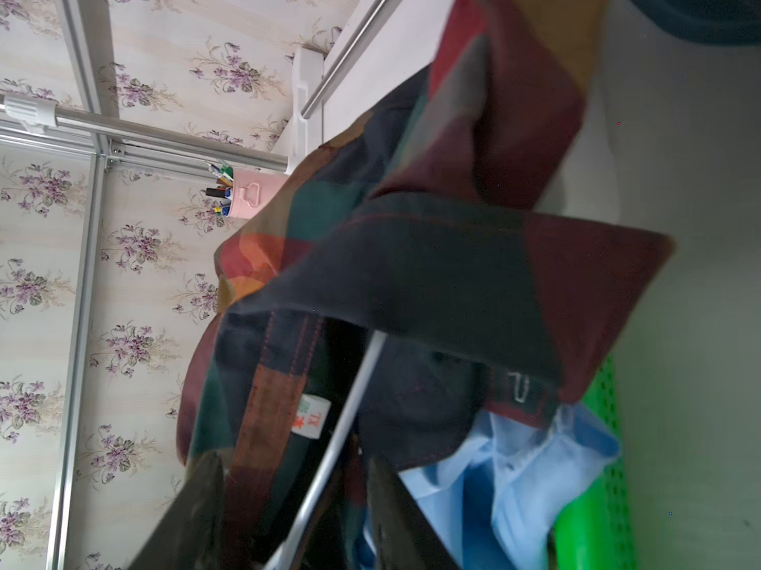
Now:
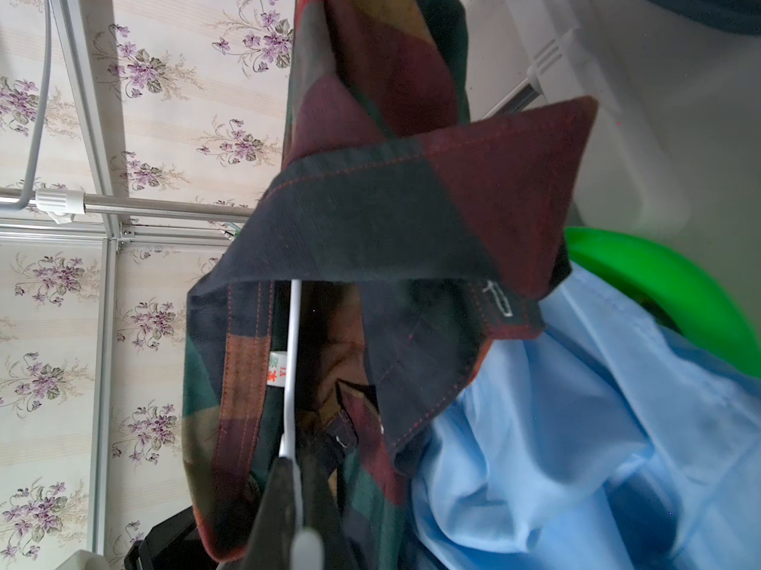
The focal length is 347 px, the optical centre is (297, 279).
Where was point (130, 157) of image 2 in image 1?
[119, 69]
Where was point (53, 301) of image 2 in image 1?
[39, 211]
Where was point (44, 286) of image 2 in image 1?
[30, 194]
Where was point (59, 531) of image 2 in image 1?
[37, 423]
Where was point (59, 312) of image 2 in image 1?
[44, 223]
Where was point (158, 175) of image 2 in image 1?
[149, 93]
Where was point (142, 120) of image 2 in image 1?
[131, 30]
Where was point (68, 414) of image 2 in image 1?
[49, 321]
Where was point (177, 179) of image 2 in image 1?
[169, 101]
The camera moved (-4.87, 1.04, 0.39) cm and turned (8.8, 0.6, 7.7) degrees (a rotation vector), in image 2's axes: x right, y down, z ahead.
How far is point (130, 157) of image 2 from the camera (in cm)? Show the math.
Match in image 1: (119, 69)
Lens distortion: small, but non-square pixels can throw off triangulation
Depth by eye ~ 67.8 cm
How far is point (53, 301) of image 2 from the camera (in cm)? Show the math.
Match in image 1: (39, 211)
Lens distortion: small
Without the rotation = (39, 211) rotated by (-8.8, -0.6, -7.7) degrees = (33, 300)
Parallax in x = 33 - 53 = -20 px
Pixels from centre = 33 - 297 = -264 px
Depth = (focal length * move right - pixels from centre * move ahead) / parallax = (347 * (-4.87) - (-264) * 0.39) / (-20) = (-1689.89 - (-102.96)) / (-20) = -1586.93 / (-20) = 79.3 cm
